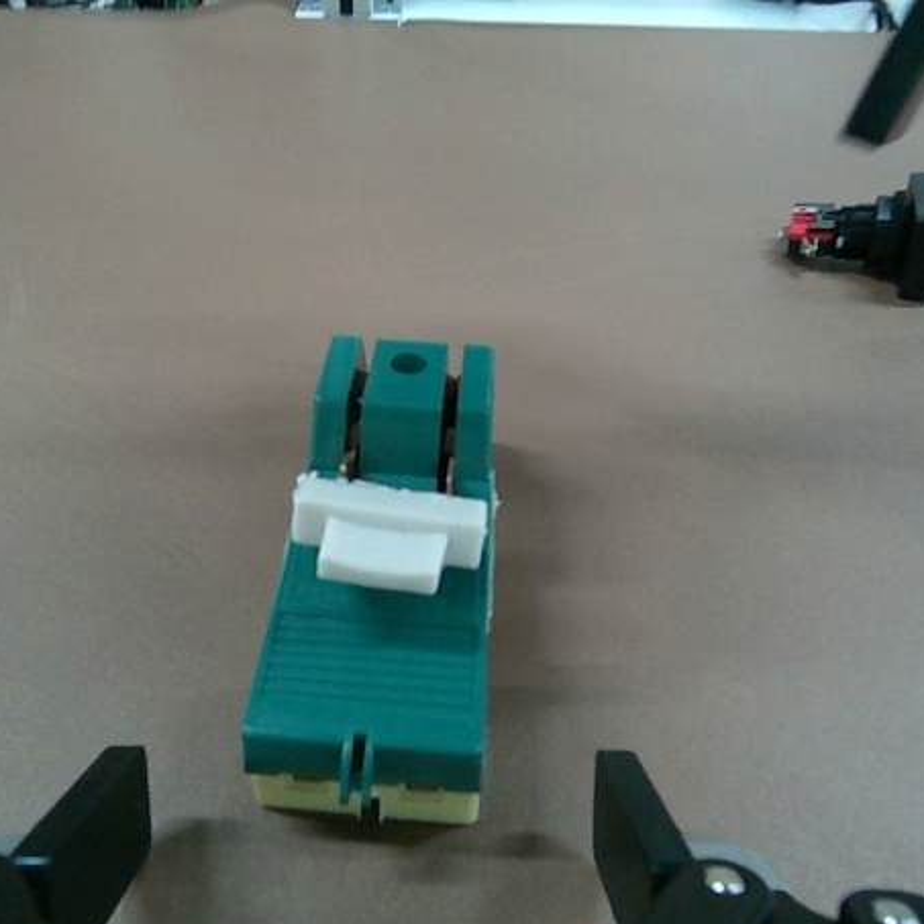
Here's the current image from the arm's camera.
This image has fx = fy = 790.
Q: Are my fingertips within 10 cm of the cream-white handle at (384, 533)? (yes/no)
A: Yes
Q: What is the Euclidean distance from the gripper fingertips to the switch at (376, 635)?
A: From the fingertips, the distance to the switch at (376, 635) comes to 0.038 m.
